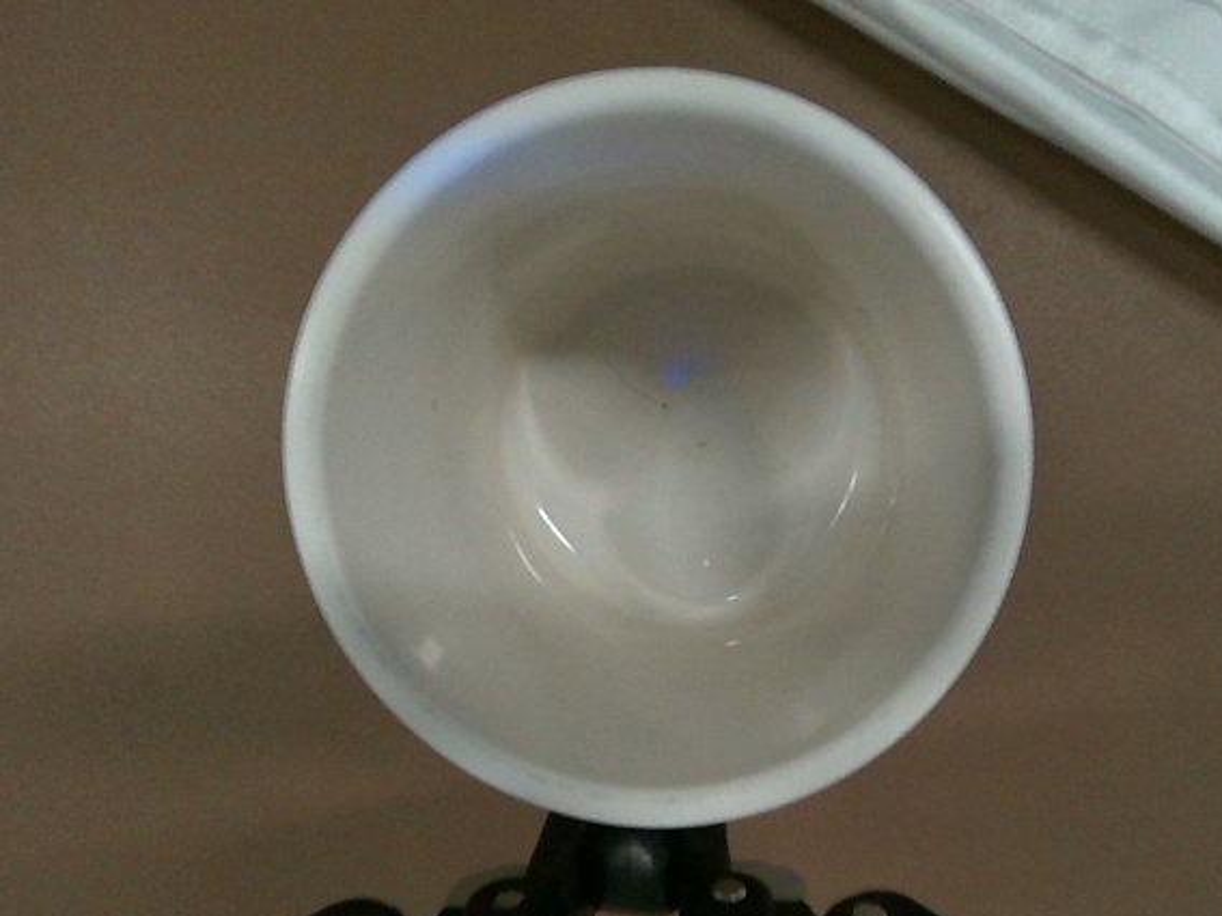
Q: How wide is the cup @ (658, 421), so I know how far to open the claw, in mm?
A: about 100 millimeters
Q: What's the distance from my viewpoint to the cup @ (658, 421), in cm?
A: about 17.3 centimeters
